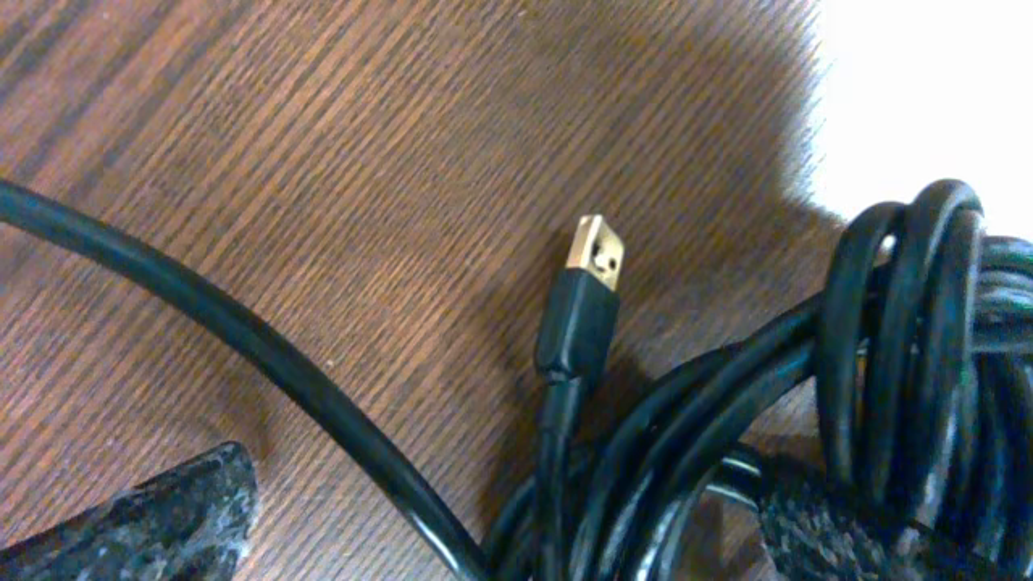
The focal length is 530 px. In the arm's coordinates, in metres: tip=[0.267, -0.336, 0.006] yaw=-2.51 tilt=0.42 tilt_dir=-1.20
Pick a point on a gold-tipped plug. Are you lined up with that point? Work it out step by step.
Gold-tipped plug: pixel (594, 257)
Going straight down, the gripper lands at: (503, 444)
Offset right in the image ≈ 0.016 m
Offset up in the image ≈ 0.040 m
Image right, in the arm's axes = (cos(yaw), sin(yaw)) = (cos(-2.51), sin(-2.51)) = (-0.807, -0.590)
Image up, in the arm's axes = (-sin(yaw), cos(yaw)) = (0.590, -0.807)
Move = offset right × image right + offset up × image up = 0.016 × (-0.807, -0.590) + 0.040 × (0.590, -0.807) = (0.011, -0.042) m
Target = tip + move = (0.267, -0.336) + (0.011, -0.042) = (0.278, -0.378) m
Length of the move = √(0.011² + (-0.042)²) = 0.043 m
Lined up (within 0.02 m)? 0.043 ≥ 0.02, so no
